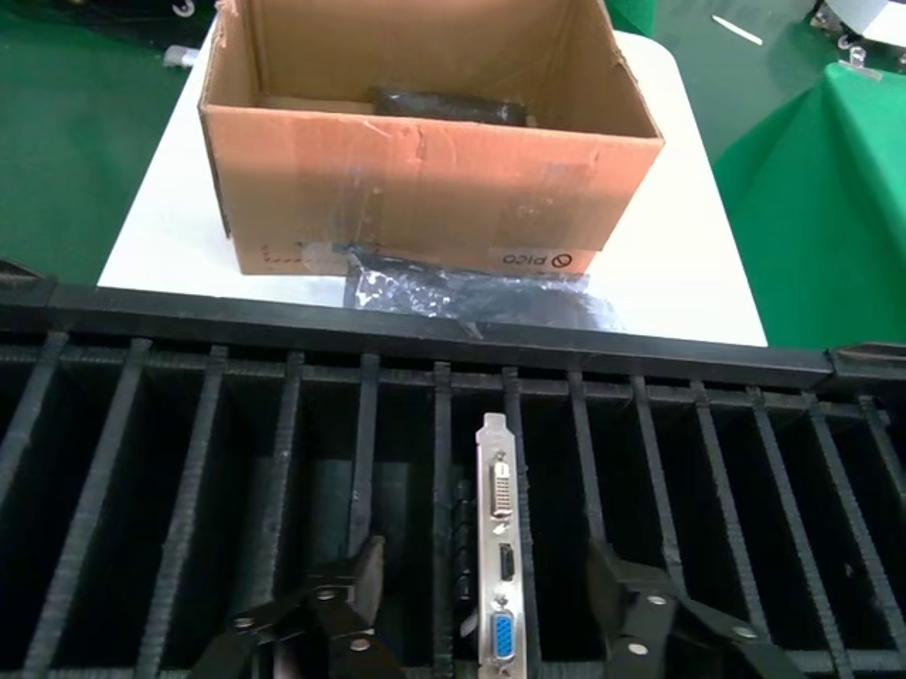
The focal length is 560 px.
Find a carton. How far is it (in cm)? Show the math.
Pixel: (319, 176)
Edge pixels: (205, 137), (658, 137)
Apparent size = 658 - 205 = 453 px
True size ≈ 30.8 cm
Depth = focal length × true size / apparent size = 560 × 30.8 / 453 = 38.1 cm
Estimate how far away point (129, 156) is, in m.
1.441
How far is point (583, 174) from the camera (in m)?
0.409
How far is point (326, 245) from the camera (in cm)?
44.8
